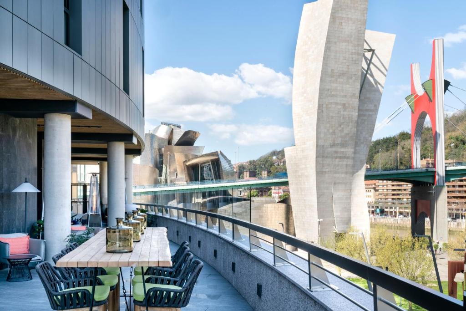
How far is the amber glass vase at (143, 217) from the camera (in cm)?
784.4
